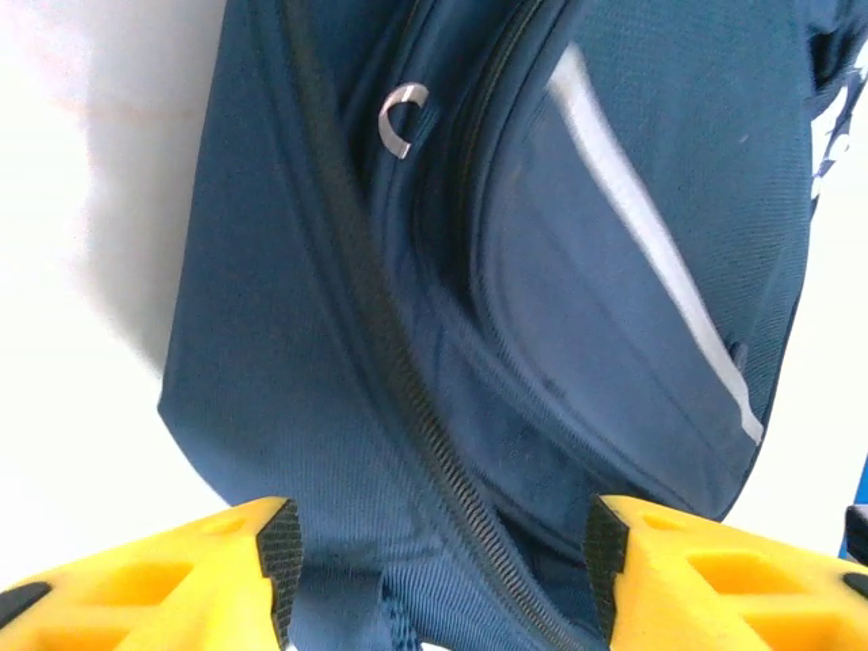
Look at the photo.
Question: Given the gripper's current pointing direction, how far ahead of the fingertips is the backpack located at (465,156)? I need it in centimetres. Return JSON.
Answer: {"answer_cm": 5}

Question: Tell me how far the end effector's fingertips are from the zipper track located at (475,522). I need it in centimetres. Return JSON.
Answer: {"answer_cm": 1}

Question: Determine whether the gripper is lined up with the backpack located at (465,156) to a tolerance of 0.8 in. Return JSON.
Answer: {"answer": false}

